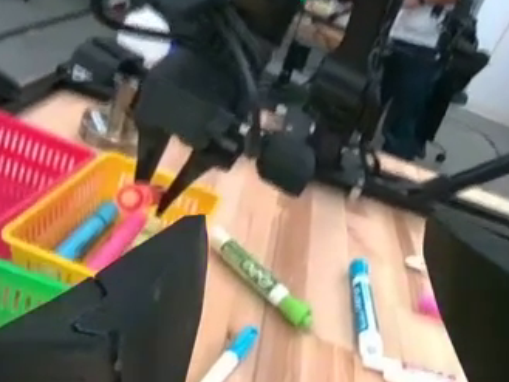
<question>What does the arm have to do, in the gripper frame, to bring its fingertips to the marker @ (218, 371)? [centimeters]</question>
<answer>Left 4.9 centimeters, down 19.9 centimeters, forward 17.0 centimeters.</answer>
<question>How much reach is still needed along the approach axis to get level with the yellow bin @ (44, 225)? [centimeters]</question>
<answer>22.4 centimeters.</answer>
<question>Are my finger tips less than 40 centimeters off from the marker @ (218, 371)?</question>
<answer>Yep.</answer>
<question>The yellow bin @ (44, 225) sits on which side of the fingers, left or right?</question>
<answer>Left.</answer>
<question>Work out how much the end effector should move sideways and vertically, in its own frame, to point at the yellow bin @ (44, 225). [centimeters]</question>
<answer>Left 17.9 centimeters, down 11.8 centimeters.</answer>
